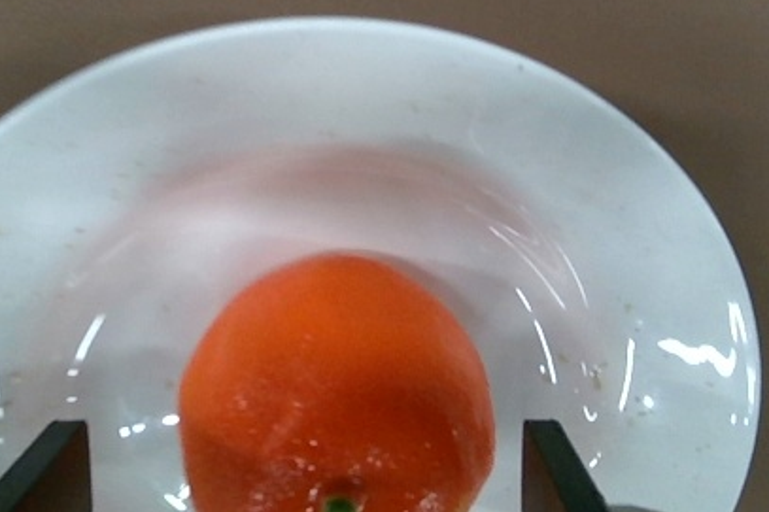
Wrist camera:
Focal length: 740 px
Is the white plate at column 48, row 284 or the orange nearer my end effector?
the orange
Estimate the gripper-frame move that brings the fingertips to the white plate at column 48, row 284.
left by 2.6 inches, up by 1.2 inches, forward by 0.7 inches
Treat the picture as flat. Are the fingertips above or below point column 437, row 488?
above
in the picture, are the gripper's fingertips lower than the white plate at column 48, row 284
yes
